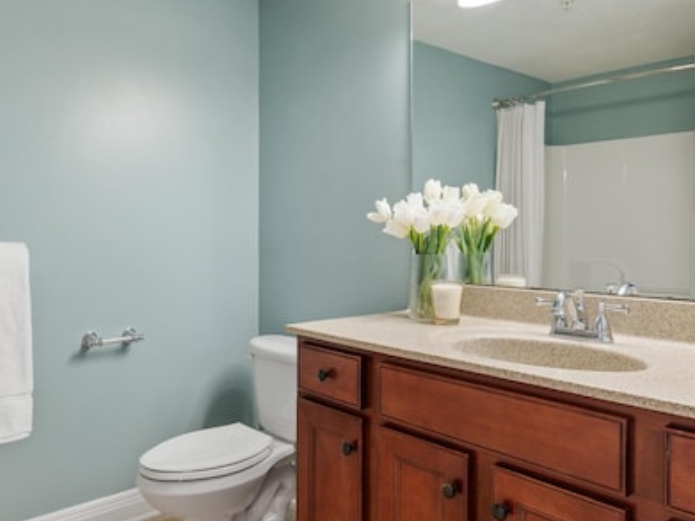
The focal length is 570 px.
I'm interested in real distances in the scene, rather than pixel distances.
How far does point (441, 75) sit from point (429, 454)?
4.11ft

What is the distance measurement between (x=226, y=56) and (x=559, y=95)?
1.52 metres

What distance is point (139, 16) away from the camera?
2268 millimetres

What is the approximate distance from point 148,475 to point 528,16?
1.86 m

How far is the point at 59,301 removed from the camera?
211cm

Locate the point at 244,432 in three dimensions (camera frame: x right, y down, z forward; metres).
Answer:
(-0.39, 0.64, 2.15)

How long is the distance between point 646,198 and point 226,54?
6.05 ft

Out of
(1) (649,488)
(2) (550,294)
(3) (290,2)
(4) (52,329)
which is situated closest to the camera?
(1) (649,488)

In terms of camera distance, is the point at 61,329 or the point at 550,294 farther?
the point at 61,329

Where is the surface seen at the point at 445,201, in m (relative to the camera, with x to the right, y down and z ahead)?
(0.29, -0.18, 1.76)

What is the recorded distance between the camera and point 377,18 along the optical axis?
2.13 m

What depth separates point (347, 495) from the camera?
4.94 ft

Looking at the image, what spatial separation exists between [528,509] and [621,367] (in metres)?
0.43

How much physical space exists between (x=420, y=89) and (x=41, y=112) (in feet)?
4.58

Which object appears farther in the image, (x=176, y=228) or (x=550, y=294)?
(x=176, y=228)

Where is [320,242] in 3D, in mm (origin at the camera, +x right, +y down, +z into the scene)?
(-117, -77, 2391)

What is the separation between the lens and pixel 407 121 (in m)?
2.06

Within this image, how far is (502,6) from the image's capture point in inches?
70.9

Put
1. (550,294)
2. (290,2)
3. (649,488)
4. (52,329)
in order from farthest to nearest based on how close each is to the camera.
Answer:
(290,2) > (52,329) > (550,294) > (649,488)

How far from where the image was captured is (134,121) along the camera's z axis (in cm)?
227

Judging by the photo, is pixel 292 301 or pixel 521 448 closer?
pixel 521 448

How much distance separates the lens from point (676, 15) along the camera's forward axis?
1.49 metres

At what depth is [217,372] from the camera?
2.59 m
